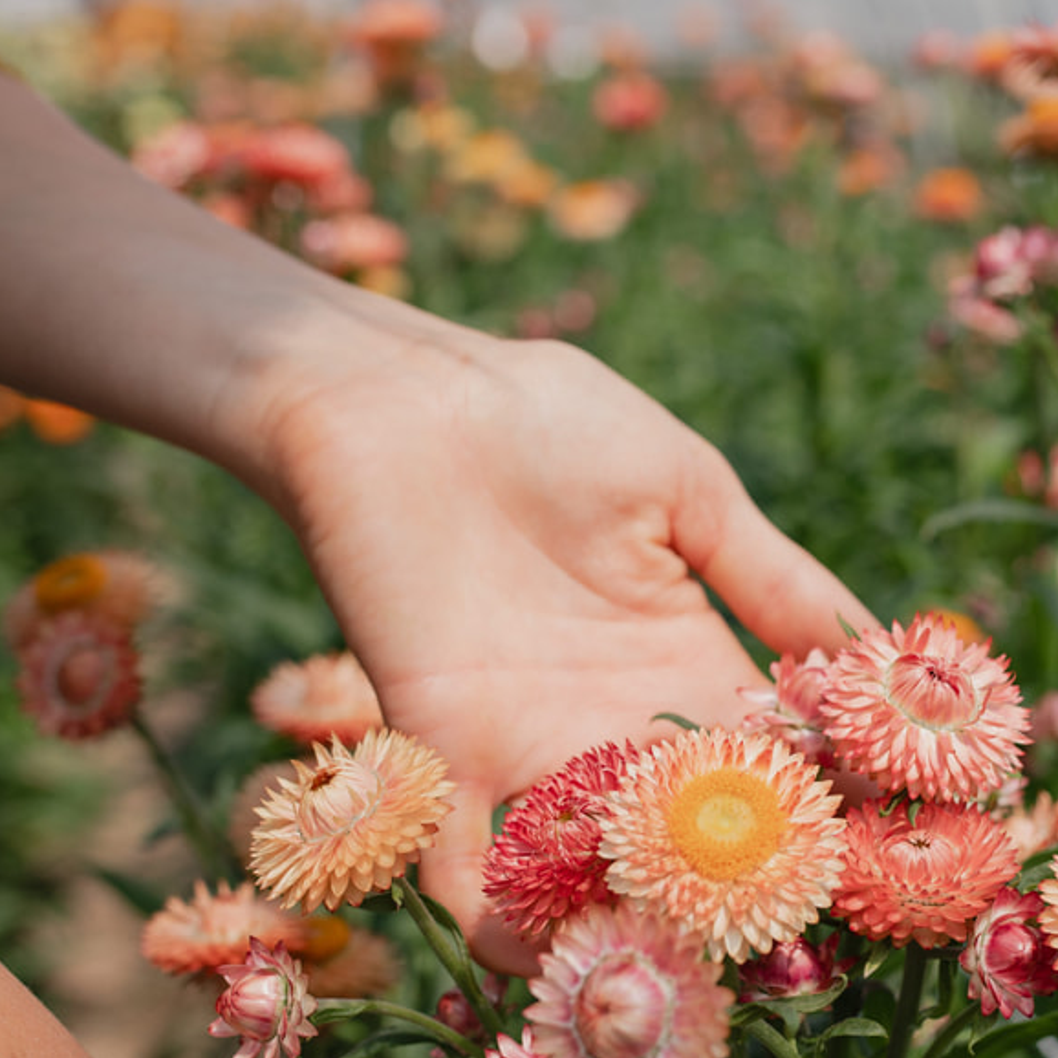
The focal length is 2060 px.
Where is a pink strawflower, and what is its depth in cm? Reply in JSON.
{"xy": [723, 839], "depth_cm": 37.7}
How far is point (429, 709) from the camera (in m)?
0.523
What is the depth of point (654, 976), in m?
0.358
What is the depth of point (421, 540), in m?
0.540
